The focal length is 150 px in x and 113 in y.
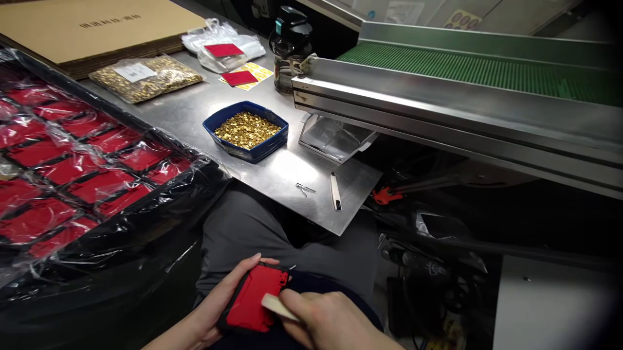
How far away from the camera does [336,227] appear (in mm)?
386

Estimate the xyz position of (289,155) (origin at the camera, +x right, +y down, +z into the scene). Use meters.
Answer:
(-0.058, -0.076, 0.457)

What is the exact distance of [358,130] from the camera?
49.0 cm

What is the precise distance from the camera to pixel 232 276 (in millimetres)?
238

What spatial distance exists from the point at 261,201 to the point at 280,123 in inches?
11.29

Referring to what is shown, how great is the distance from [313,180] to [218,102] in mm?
443

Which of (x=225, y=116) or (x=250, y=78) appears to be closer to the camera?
(x=225, y=116)

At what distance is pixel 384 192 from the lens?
0.513 meters

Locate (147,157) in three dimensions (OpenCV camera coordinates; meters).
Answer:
(-0.363, -0.052, 0.339)

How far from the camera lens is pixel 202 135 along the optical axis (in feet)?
1.375

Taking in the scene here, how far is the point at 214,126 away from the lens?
0.376 m

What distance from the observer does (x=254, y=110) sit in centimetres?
41.8

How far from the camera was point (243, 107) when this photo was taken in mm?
406

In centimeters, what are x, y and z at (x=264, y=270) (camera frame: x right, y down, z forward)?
(-7.9, 22.3, 26.6)

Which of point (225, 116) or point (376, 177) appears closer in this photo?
point (225, 116)

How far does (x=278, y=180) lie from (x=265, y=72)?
1.812 feet

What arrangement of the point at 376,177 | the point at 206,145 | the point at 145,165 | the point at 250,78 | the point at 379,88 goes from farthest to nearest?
the point at 250,78 → the point at 376,177 → the point at 206,145 → the point at 145,165 → the point at 379,88

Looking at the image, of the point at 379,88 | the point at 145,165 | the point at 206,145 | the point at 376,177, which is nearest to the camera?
the point at 379,88

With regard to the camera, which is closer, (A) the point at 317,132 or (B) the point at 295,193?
(B) the point at 295,193

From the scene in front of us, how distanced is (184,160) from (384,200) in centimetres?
58.0

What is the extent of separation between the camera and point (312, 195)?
40.4 centimetres

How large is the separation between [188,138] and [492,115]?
63.6 centimetres

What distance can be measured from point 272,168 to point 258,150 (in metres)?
0.088
